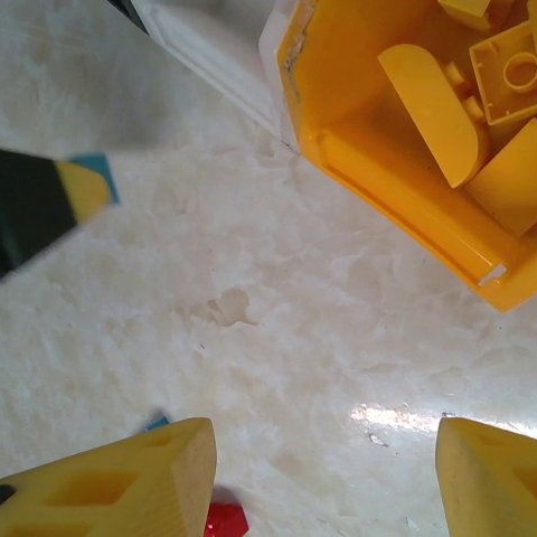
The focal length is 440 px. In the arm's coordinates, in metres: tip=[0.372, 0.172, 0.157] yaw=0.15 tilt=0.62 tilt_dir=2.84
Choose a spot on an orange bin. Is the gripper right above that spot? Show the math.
Orange bin: at (385, 168)
Spot straight below the gripper: (485, 295)
Offset right in the image ≈ -0.033 m
Offset up in the image ≈ 0.061 m
Image right, in the arm's axes = (cos(yaw), sin(yaw)) = (cos(0.15), sin(0.15)) = (0.989, 0.149)
Image up, in the arm's axes = (-sin(yaw), cos(yaw)) = (-0.149, 0.989)
Move = offset right × image right + offset up × image up = -0.033 × (0.989, 0.149) + 0.061 × (-0.149, 0.989) = (-0.042, 0.055) m
Goal = tip + move = (0.372, 0.172) + (-0.042, 0.055) = (0.330, 0.227) m
Distance to move = √((-0.042)² + 0.055²) = 0.069 m
Lined up (within 0.02 m)? 0.069 ≥ 0.02, so no
